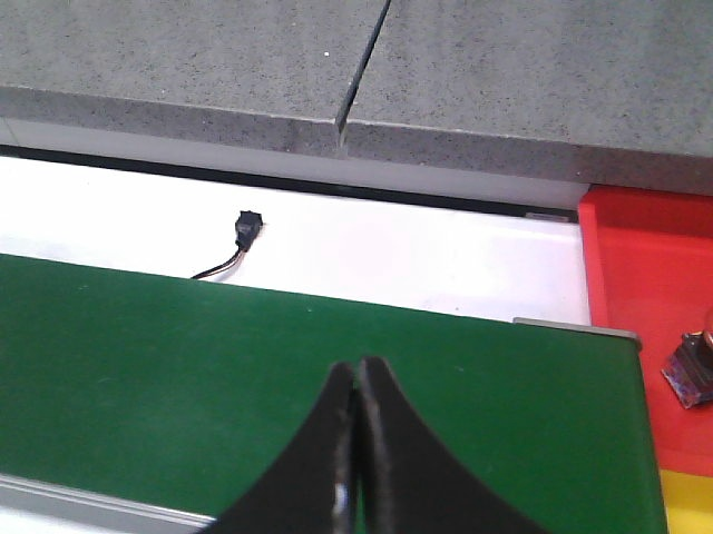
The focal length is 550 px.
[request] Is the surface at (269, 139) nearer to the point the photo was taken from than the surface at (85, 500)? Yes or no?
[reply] No.
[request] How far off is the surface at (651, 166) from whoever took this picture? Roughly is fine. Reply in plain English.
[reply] Approximately 44 cm.
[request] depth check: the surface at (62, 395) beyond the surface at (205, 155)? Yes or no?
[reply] No.
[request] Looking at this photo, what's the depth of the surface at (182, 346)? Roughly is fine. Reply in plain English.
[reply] Depth: 35 cm.
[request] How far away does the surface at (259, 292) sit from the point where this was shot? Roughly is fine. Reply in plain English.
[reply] The depth is 38 cm.
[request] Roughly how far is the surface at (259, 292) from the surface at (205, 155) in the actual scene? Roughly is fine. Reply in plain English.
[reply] Somewhere around 23 cm.
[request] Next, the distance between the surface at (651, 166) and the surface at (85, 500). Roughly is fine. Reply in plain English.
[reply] It's about 46 cm.
